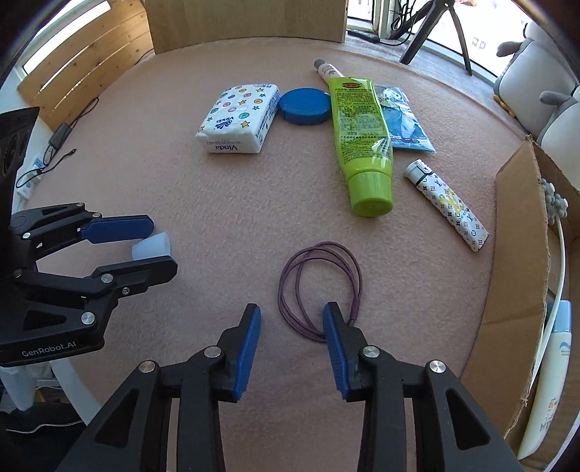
the depth at the surface at (353, 162)? [millimeters] Answer in JSON. Answer: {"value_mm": 131}
the depth at the surface at (365, 149)? [millimeters] Answer in JSON. Answer: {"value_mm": 133}
the depth at the surface at (464, 175)? [millimeters] Answer in JSON. Answer: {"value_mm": 146}
the depth at the surface at (426, 187)? [millimeters] Answer in JSON. Answer: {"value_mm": 135}
